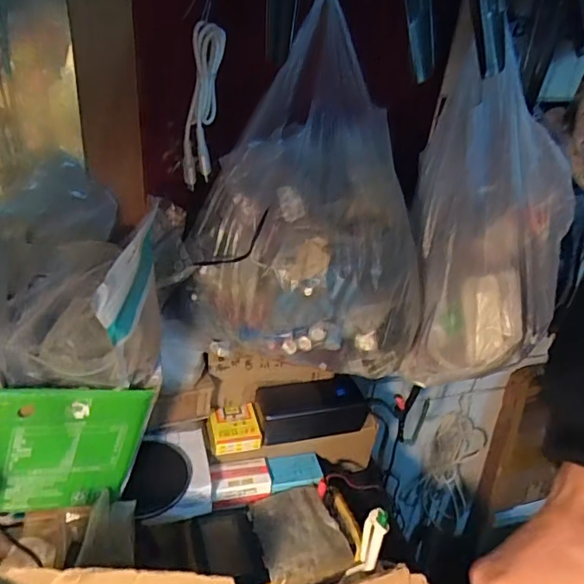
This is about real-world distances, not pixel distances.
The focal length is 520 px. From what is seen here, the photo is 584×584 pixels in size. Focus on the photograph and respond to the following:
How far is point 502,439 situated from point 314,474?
0.48 metres

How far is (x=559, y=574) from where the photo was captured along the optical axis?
0.32 metres

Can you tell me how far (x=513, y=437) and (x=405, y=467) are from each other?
7.91 inches

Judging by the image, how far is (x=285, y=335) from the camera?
1.612 ft

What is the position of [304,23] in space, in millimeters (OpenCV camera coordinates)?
(12, -243, 467)

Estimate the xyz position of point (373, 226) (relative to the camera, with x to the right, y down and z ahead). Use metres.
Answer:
(0.074, -0.060, 0.474)

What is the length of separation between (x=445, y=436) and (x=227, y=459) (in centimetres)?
47.8

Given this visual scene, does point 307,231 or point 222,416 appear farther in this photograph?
point 222,416

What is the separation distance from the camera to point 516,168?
529mm

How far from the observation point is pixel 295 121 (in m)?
0.54

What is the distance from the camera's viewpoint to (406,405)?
0.68 m

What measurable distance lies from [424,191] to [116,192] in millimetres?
338

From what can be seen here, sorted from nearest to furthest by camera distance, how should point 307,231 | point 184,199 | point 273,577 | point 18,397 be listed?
point 18,397 → point 307,231 → point 273,577 → point 184,199

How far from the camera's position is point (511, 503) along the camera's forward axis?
1.02m

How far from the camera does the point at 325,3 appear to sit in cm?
47.8

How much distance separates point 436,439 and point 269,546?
1.555 ft

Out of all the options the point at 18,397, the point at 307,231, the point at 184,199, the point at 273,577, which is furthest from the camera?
the point at 184,199

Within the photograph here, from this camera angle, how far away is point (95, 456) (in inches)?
18.14

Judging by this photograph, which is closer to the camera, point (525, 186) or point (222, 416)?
point (525, 186)

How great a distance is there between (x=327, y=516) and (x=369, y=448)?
0.13 meters

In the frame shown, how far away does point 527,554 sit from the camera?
33.4cm

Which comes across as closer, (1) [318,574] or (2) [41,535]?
(2) [41,535]

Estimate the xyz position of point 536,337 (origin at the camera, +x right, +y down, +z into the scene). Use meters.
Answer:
(0.272, 0.051, 0.578)
